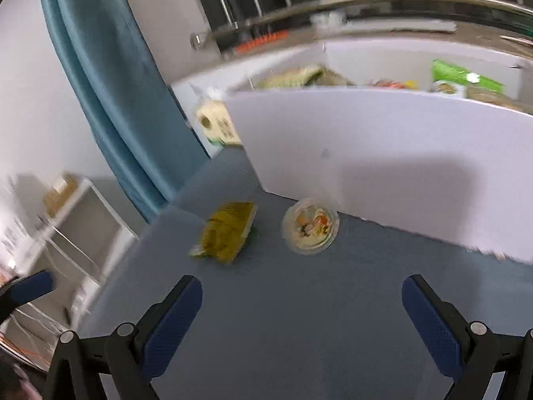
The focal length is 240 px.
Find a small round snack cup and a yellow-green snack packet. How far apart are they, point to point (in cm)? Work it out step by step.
Small round snack cup: pixel (311, 227), depth ≈ 18.9 cm
Yellow-green snack packet: pixel (227, 231), depth ≈ 20.4 cm
Offset across the image ≈ 7.2 cm
Depth offset = 20.4 - 18.9 = 1.5 cm
Straight-line distance = √(offset across the image² + depth offset²) = √(7.2² + 1.5²) = 7.4 cm
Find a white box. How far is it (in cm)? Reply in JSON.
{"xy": [403, 156], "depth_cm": 14.1}
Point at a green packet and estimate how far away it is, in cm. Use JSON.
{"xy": [466, 77], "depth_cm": 17.4}
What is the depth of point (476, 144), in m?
0.104
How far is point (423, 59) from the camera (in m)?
0.234
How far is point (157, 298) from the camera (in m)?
0.201
